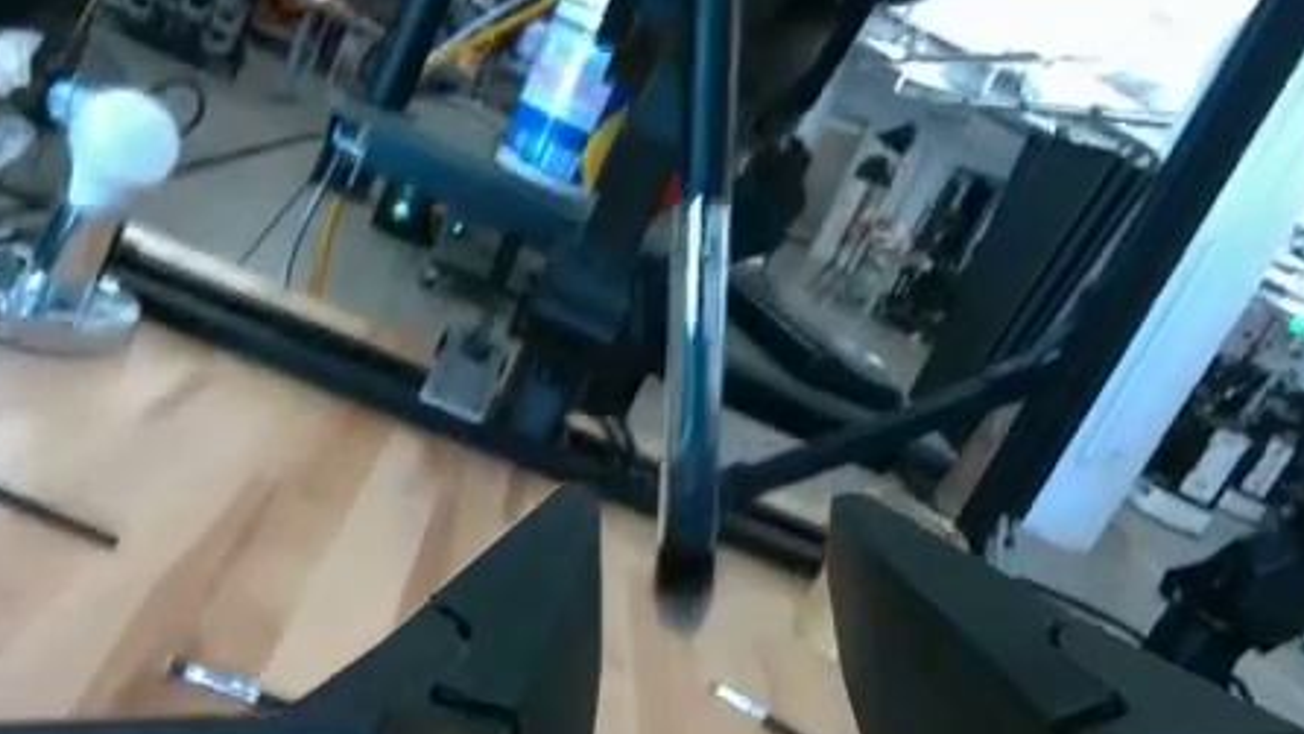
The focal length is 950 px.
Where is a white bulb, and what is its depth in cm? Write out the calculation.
Location: (124, 133)
Opposite edges: (124, 89), (124, 203)
Apparent size = 203 - 89 = 114 px
Real size ≈ 6.5 cm
Distance from the camera = focal length * real size / apparent size = 950 * 6.5 / 114 = 54.2 cm
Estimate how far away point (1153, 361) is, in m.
3.740
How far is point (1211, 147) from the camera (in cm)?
64.4
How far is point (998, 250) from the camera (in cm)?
391.7
